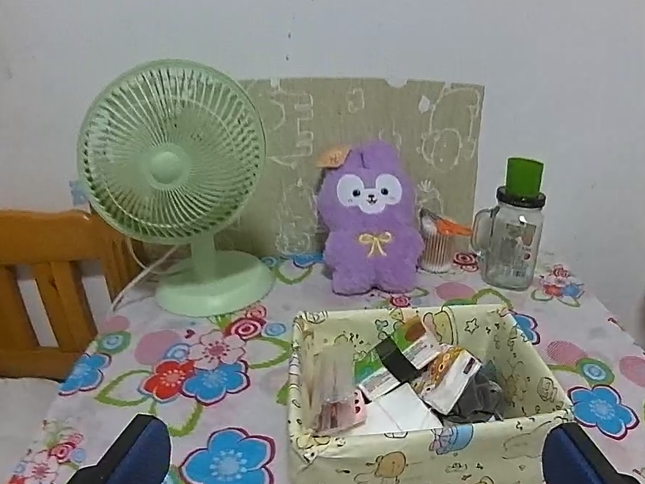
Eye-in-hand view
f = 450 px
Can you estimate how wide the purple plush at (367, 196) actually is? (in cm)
12.5 cm
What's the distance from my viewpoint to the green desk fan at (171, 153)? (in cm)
42.2 cm
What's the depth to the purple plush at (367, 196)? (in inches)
23.9 in
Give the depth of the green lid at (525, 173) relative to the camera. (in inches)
22.3 in
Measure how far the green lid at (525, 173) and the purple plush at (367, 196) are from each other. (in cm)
22.0 cm
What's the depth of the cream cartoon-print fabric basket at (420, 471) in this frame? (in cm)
27.8 cm
